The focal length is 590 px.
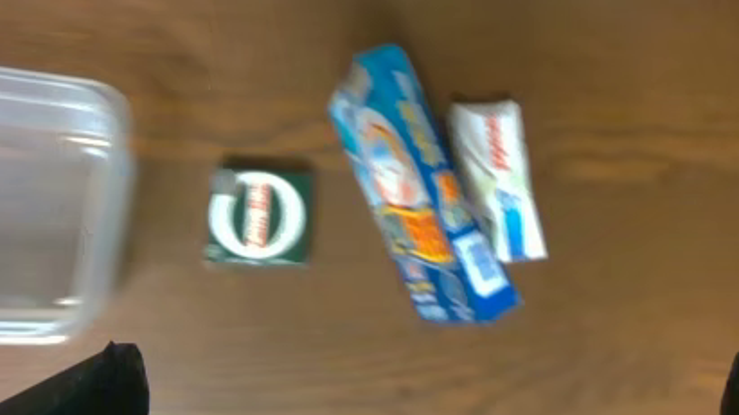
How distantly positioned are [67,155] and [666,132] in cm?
46.9

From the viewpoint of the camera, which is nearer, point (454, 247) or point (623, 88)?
point (454, 247)

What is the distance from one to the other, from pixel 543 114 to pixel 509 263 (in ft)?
0.420

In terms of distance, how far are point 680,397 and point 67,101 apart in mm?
508

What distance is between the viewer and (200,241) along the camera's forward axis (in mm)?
409

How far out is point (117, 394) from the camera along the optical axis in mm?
93

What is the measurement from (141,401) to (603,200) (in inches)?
17.24

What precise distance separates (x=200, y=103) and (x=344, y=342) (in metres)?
0.195

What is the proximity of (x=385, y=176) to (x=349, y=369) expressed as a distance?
13.8cm

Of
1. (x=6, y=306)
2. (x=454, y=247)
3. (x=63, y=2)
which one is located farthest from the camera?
(x=63, y=2)

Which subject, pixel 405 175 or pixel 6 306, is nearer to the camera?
pixel 405 175

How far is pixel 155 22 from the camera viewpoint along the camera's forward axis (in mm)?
423

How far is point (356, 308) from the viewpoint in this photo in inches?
16.57

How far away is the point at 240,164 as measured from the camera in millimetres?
420

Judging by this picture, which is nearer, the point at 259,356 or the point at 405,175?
the point at 405,175

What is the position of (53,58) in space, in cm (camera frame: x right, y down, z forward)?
(-20.9, -10.0, 40.8)

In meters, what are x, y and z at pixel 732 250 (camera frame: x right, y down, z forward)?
(0.323, 0.039, 0.487)

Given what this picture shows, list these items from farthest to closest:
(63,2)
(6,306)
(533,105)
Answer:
(533,105) → (63,2) → (6,306)

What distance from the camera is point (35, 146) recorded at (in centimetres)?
39.7

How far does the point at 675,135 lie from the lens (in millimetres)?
492

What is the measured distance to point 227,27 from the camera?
1.417ft

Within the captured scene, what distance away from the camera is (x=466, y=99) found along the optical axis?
1.504ft

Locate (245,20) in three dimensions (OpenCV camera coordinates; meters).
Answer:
(-0.090, -0.138, 0.435)
